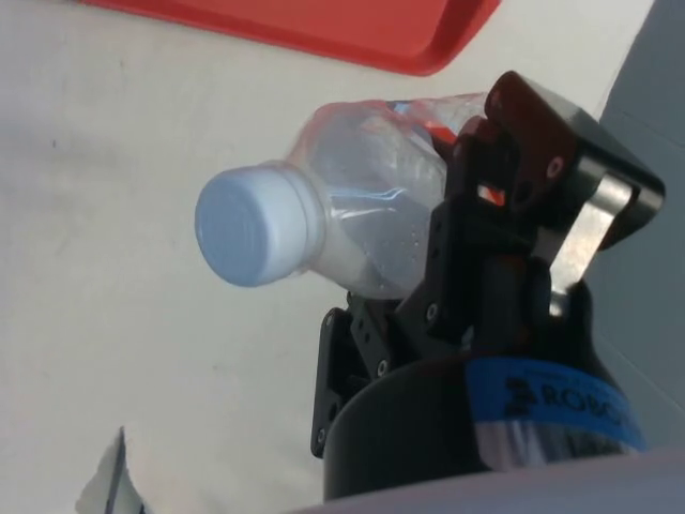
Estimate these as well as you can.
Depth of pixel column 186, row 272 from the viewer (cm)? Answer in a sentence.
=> The camera is separated from pixel column 186, row 272 by 55 centimetres.
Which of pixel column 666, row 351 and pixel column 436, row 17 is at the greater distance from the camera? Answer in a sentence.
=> In terms of distance to the camera, between pixel column 666, row 351 and pixel column 436, row 17 the larger belongs to pixel column 666, row 351.
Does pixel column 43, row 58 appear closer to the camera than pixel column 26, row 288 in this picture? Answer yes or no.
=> Yes.
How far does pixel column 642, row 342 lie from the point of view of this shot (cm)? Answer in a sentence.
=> Pixel column 642, row 342 lies at roughly 133 centimetres from the camera.
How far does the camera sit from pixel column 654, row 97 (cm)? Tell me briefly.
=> The scene depth at pixel column 654, row 97 is 124 centimetres.
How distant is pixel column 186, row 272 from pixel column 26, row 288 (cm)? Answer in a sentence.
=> The estimated distance from pixel column 186, row 272 to pixel column 26, row 288 is 12 centimetres.
